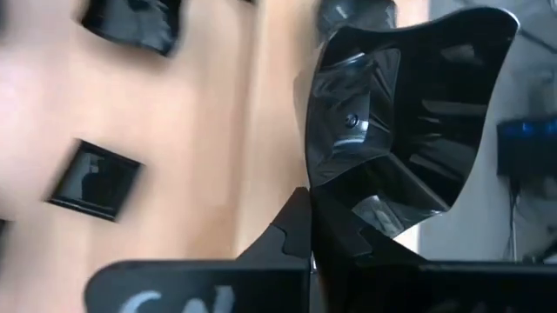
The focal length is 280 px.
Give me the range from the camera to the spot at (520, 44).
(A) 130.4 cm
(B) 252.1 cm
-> B
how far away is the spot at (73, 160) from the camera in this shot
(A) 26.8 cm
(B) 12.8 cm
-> A
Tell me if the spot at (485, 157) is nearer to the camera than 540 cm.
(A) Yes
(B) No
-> A
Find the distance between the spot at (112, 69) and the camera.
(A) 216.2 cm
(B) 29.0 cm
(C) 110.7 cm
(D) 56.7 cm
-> B
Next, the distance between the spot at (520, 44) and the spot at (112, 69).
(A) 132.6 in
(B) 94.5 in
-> A
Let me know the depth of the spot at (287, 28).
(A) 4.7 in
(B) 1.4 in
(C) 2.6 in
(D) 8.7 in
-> D
